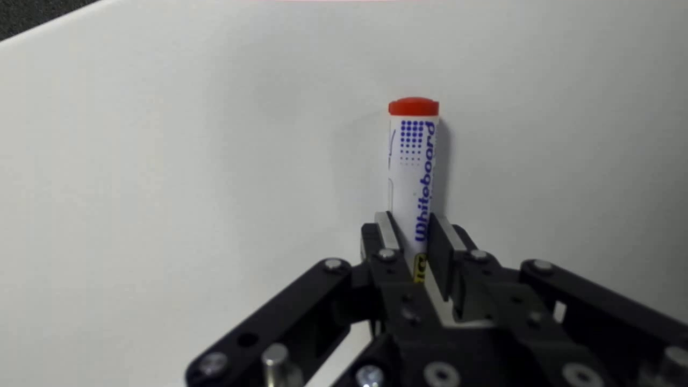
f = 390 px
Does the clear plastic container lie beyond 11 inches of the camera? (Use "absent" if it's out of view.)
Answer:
absent
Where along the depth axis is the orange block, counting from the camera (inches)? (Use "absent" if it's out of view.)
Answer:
absent
